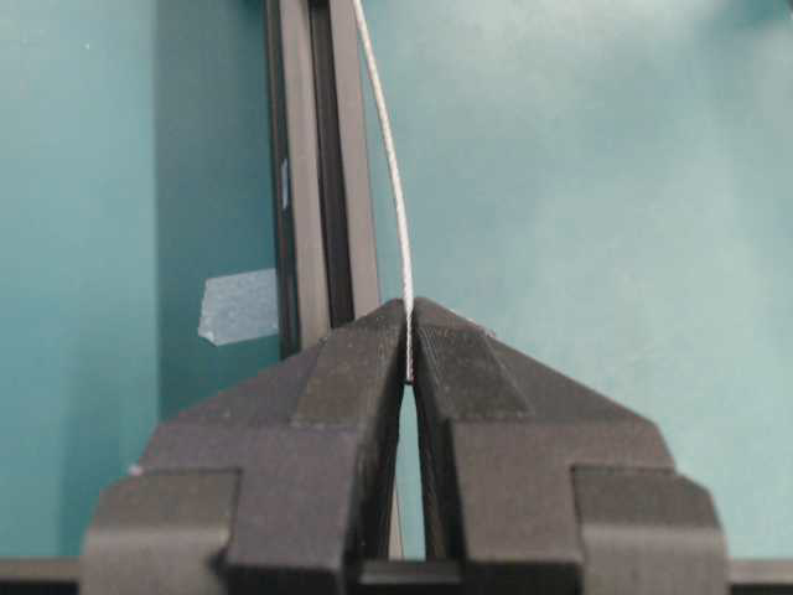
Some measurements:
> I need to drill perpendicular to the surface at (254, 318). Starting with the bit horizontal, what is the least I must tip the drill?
approx. 85 degrees
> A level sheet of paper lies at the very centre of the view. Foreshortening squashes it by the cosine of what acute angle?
approx. 25 degrees
